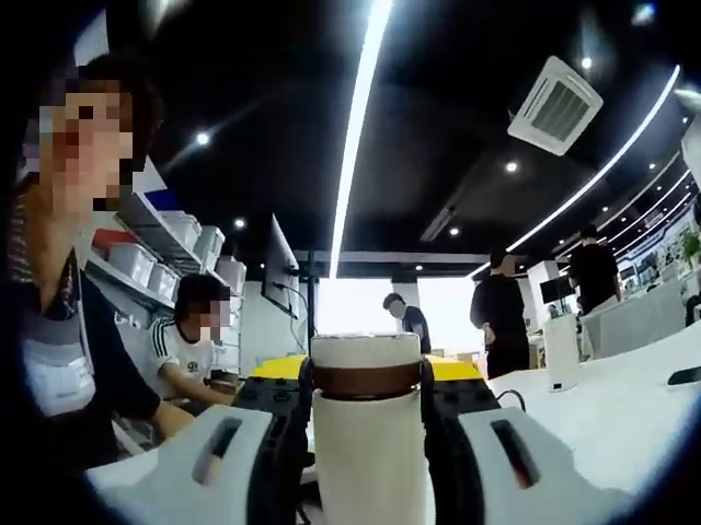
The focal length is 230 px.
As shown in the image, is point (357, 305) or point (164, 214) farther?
point (357, 305)

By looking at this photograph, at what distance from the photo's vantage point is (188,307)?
0.689 metres

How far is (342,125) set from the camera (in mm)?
2007

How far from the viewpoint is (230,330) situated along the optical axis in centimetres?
311.4

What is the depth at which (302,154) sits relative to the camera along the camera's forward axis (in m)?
2.309

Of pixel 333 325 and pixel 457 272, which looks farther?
pixel 457 272

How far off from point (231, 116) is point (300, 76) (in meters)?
0.824

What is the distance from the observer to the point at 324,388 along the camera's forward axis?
9.9 cm

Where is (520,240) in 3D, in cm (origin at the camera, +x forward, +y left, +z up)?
(376.0, -311.0, 30.2)

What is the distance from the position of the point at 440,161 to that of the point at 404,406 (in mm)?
2757

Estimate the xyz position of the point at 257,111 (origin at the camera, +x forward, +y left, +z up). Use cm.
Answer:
(174.9, 100.6, 139.9)

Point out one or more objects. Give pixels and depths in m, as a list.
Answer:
- lid (367, 366): 0.096 m

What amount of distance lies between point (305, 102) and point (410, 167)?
55.28 inches

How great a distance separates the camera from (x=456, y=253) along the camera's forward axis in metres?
4.433

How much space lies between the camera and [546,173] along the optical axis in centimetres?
232.8

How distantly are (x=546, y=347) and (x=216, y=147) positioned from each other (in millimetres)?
3060

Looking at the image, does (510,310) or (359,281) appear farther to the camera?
(359,281)

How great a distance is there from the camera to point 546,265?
4347mm
